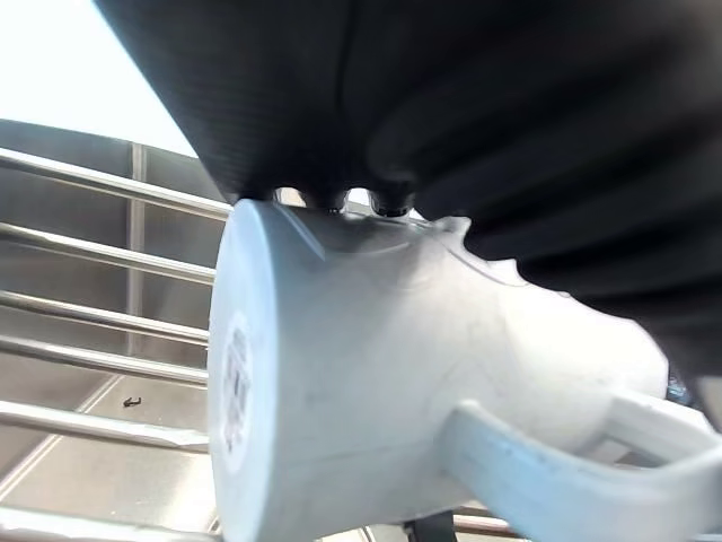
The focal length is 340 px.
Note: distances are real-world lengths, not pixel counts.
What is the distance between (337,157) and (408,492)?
7.7 cm

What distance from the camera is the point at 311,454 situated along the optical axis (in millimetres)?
66

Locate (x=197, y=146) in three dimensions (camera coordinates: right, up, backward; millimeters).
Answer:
(-39, 30, -78)

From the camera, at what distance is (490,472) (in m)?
0.071

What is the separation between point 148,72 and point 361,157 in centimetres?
4.1

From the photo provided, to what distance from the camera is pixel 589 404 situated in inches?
3.32

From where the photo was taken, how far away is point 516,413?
0.078 m

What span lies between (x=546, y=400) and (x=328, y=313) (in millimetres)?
55

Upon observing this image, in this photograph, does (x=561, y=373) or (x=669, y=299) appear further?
(x=561, y=373)

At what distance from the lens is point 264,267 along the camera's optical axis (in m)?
0.072

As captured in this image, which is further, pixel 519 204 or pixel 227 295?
pixel 227 295

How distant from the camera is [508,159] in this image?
2.21 inches

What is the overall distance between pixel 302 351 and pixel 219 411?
44mm

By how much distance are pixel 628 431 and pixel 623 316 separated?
36 millimetres

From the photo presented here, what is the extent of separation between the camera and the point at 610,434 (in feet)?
0.278

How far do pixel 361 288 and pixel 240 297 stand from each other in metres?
0.032

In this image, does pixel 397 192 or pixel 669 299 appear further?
pixel 397 192

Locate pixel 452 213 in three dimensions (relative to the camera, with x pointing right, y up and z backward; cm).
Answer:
(1.6, 1.3, -6.9)

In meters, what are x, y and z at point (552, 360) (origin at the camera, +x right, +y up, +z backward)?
(0.043, -0.019, -0.082)

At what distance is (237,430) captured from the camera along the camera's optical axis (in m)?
0.079

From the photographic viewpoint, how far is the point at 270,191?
0.292 feet
